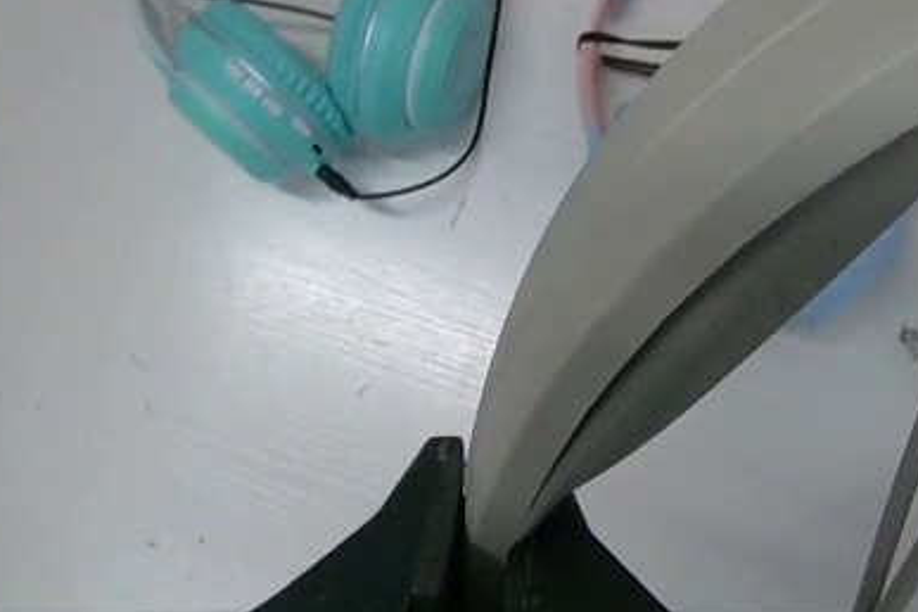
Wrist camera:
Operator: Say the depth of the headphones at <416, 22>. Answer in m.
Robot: 0.392 metres
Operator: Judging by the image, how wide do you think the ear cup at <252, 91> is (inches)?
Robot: 2.2 inches
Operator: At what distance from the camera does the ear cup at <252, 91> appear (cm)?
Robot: 39.5 centimetres
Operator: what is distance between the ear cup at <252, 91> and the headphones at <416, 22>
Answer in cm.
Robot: 7.5 centimetres
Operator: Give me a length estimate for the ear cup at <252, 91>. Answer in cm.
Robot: 8.4 centimetres
